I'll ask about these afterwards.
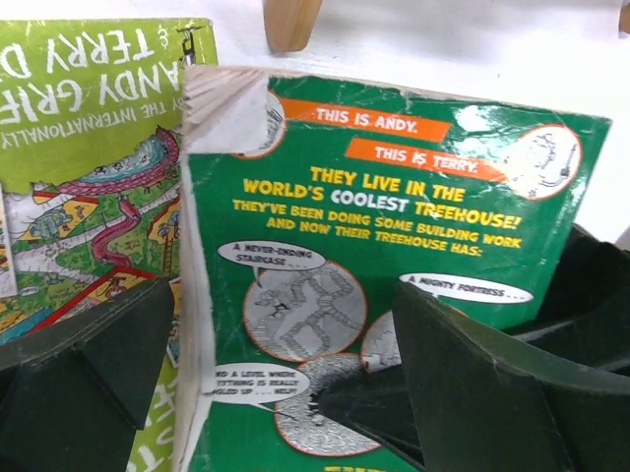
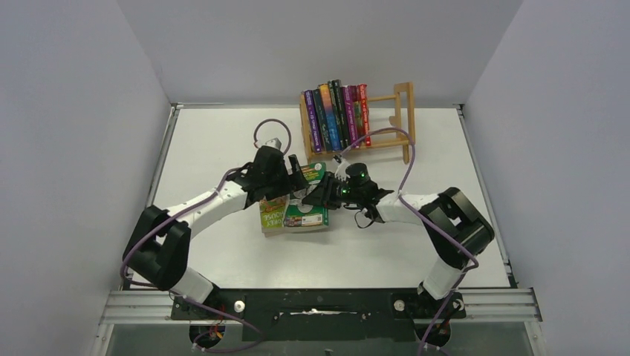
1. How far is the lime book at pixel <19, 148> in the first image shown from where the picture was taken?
5.1 inches.
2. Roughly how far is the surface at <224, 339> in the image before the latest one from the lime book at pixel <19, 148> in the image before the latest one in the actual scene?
3.6 inches.
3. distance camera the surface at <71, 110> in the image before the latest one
5.4 inches.
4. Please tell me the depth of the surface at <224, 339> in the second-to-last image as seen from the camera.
5.7 inches.
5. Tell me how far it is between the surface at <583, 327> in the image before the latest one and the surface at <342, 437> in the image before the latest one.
3.8 inches.
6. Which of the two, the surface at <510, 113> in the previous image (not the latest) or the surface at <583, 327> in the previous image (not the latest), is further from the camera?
The surface at <583, 327> in the previous image (not the latest).
